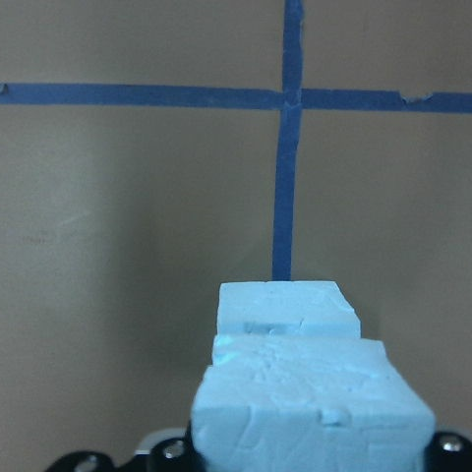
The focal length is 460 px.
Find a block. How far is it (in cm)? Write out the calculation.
Location: (295, 309)
Edge pixels: (219, 306), (353, 310)
Size in pixels = sqrt((353 - 219)**2 + (310 - 306)**2) = 134 px
Physical size ~ 6.0 cm
Depth = focal length * physical size / size in pixels = 460 * 6.0 / 134 = 20.6 cm
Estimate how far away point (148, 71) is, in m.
0.220
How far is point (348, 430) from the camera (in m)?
0.110
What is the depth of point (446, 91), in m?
0.227
